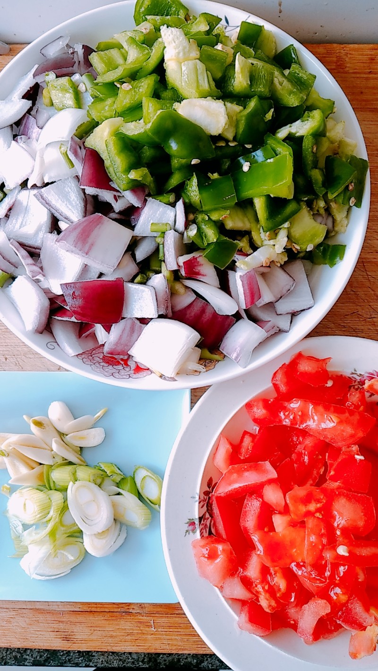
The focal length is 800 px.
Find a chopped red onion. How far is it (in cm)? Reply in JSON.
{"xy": [97, 241], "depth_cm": 44.8}
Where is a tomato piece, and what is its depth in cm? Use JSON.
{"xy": [244, 479], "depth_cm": 48.4}
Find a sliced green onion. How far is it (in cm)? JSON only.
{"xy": [105, 540], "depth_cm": 54.8}
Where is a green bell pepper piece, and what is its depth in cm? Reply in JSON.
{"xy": [180, 136], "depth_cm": 41.9}
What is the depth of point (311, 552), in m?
0.471
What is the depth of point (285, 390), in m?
0.488
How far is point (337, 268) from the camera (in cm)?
46.6
